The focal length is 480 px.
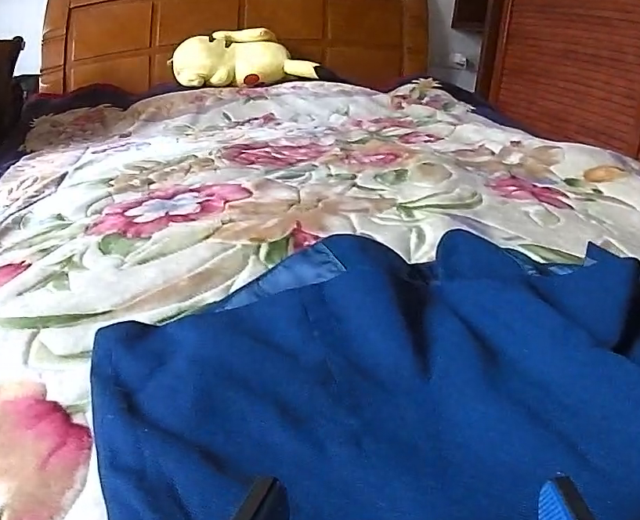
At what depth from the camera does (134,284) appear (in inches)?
16.01

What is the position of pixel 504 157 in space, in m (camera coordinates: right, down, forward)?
(0.338, -0.207, 0.864)

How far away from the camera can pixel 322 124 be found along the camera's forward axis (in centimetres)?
117.5

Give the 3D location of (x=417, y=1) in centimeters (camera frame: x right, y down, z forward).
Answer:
(32.4, -104.8, 169.8)

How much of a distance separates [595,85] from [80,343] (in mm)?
1322

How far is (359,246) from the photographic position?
1.197 ft

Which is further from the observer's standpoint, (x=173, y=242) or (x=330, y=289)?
(x=173, y=242)

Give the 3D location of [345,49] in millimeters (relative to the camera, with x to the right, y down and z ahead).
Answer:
(59, -782, 1668)

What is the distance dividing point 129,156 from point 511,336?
825mm

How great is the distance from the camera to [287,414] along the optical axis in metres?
0.224

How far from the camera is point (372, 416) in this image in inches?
8.77

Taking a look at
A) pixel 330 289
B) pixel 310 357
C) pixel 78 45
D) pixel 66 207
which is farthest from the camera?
pixel 78 45

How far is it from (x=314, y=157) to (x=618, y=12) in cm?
92.2

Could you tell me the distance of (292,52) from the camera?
1.614m

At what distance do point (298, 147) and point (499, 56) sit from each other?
0.999 metres

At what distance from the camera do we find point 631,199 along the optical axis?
64.6 cm

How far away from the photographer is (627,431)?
0.628 ft

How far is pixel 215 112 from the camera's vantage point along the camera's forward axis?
1274mm

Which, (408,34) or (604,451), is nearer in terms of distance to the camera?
(604,451)

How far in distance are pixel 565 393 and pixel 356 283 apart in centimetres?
15.6

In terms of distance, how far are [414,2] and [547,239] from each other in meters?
1.547

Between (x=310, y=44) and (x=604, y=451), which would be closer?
(x=604, y=451)

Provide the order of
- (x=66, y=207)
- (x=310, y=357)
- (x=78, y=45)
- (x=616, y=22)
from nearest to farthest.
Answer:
1. (x=310, y=357)
2. (x=66, y=207)
3. (x=616, y=22)
4. (x=78, y=45)
